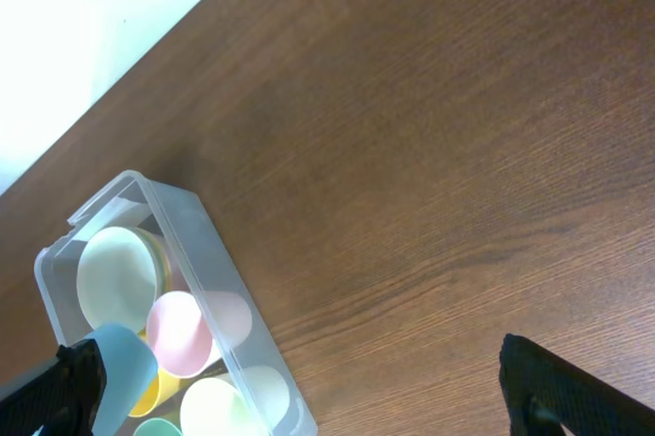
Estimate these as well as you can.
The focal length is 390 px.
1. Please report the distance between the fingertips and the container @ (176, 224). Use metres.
0.311 m
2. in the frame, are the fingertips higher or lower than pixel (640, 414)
higher
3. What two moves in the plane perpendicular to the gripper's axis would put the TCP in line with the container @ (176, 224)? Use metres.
0.115 m left, then 0.095 m down
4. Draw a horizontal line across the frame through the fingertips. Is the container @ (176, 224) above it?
yes
